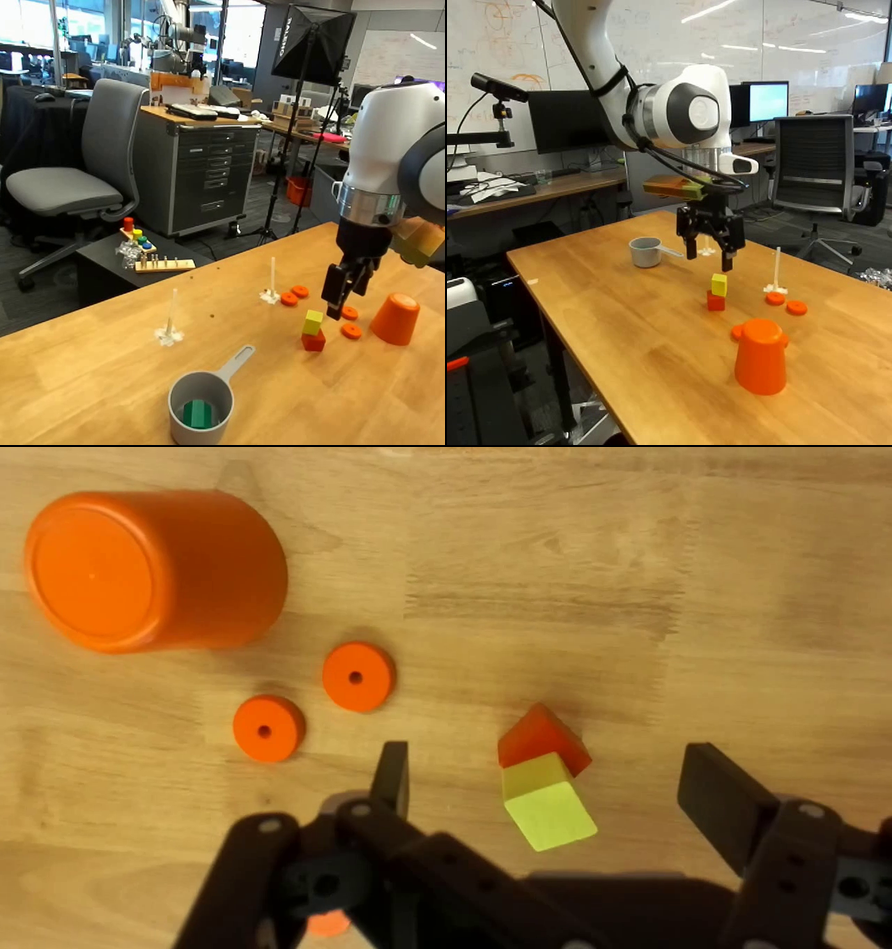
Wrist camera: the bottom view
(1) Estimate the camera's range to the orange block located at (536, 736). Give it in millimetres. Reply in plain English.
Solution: Measured from the camera, the orange block located at (536, 736) is 240 millimetres away.
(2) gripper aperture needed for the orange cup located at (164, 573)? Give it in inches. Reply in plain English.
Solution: To grasp the orange cup located at (164, 573), the gripper must open about 2.3 inches.
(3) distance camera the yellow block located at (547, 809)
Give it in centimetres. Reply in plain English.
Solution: The distance between the lens and the yellow block located at (547, 809) is 21.4 centimetres.
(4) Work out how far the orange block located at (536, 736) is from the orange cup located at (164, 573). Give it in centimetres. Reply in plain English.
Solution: The direct distance between the orange block located at (536, 736) and the orange cup located at (164, 573) works out to 16.6 centimetres.
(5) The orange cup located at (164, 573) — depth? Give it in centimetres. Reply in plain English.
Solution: Measured from the camera, the orange cup located at (164, 573) is 18.3 centimetres away.
